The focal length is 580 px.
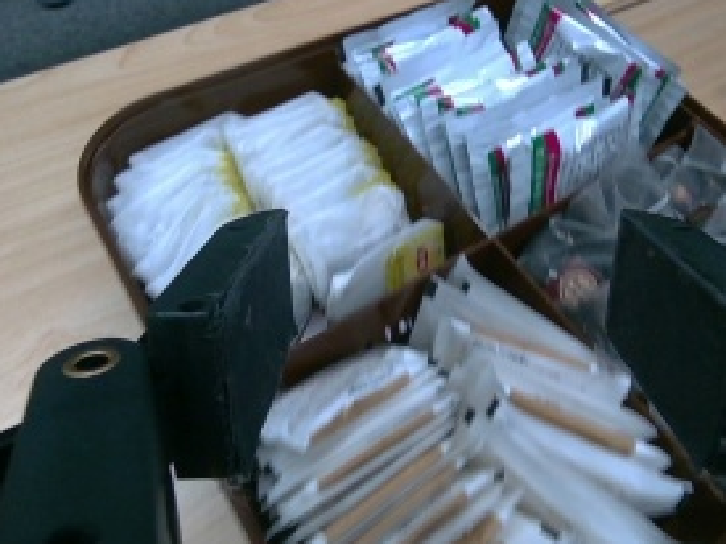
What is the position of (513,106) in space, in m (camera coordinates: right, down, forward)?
(0.066, -0.073, 0.246)

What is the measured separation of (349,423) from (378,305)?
0.045 meters

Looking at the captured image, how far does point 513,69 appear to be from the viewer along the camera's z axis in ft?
0.893

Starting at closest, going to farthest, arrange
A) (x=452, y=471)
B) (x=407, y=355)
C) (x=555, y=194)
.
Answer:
(x=452, y=471)
(x=407, y=355)
(x=555, y=194)

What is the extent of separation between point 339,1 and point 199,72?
0.368 ft

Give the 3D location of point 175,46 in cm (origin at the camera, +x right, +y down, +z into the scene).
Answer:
(-11.3, -13.8, 35.8)

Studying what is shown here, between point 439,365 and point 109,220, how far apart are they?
140mm

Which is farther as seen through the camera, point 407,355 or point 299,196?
point 299,196

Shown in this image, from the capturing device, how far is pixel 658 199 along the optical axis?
225 millimetres

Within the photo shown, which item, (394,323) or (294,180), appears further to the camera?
(294,180)

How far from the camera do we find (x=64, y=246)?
11.03 inches

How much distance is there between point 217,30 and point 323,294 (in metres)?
0.223

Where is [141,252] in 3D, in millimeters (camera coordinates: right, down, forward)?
(-86, -8, 231)

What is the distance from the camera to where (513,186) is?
0.232 meters

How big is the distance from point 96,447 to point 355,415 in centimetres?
13.1

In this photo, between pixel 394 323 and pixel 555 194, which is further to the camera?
pixel 555 194

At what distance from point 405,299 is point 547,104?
112mm

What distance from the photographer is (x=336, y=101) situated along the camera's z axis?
281mm

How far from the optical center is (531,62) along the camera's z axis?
0.278 m

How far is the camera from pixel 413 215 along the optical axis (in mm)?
268

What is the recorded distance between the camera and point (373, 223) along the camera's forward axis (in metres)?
0.255

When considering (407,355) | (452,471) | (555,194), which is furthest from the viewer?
(555,194)

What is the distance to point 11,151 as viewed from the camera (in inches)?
12.22
